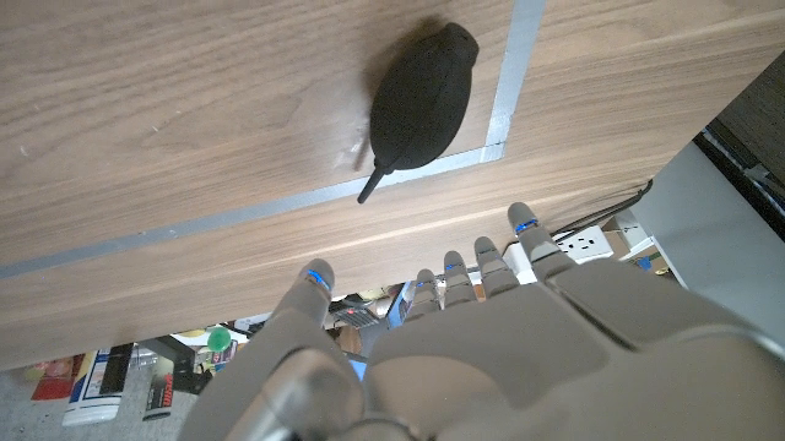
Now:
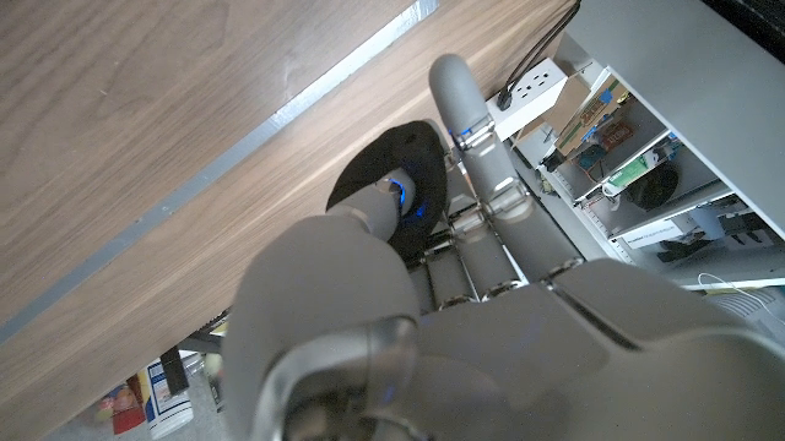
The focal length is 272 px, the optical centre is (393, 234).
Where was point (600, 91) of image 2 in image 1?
[639, 255]
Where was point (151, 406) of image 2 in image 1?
[82, 385]
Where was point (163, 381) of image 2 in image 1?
[105, 366]
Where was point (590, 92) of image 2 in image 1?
[629, 252]
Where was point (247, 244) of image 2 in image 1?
[240, 282]
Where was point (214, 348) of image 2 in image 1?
[170, 353]
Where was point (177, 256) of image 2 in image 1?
[166, 272]
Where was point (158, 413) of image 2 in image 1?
[83, 397]
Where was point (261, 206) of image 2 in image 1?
[268, 257]
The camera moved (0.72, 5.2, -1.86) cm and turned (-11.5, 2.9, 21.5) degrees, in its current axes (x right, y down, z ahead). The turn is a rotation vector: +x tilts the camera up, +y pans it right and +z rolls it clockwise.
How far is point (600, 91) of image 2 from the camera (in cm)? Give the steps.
Match in image 1: (639, 255)
Lens distortion: small, but non-square pixels can throw off triangulation
Depth: about 128.4 cm
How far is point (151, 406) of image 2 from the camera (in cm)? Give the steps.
Match in image 1: (82, 385)
Lens distortion: small, but non-square pixels can throw off triangulation
Depth: about 83.6 cm
